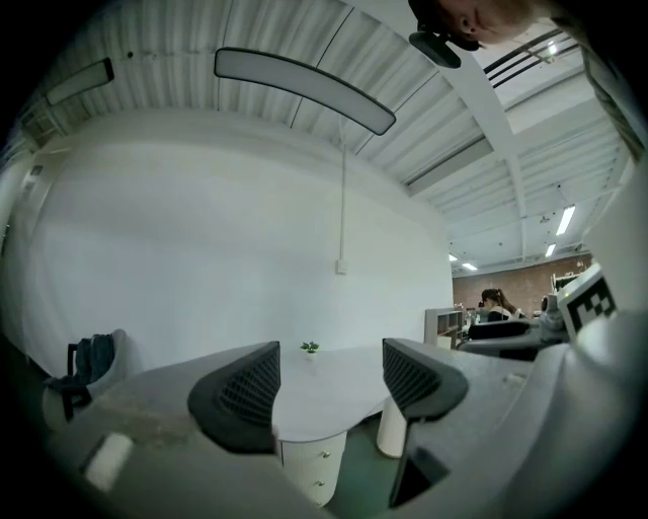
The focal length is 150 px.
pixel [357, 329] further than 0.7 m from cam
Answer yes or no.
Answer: Yes.
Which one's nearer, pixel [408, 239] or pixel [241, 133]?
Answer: Pixel [241, 133].
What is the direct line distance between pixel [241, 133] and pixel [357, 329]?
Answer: 1.809 m.
